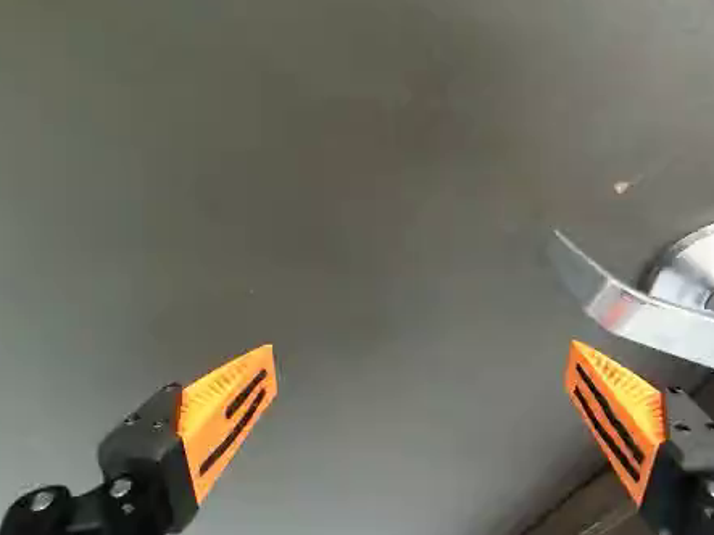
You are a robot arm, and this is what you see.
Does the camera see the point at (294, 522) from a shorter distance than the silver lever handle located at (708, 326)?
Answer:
no
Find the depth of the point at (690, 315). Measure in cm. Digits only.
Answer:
14.8
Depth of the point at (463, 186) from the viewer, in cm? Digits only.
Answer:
20.3
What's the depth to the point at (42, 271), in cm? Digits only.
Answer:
28.9
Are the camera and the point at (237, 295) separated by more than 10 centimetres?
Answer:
yes
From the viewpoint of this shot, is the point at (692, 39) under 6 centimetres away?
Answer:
no
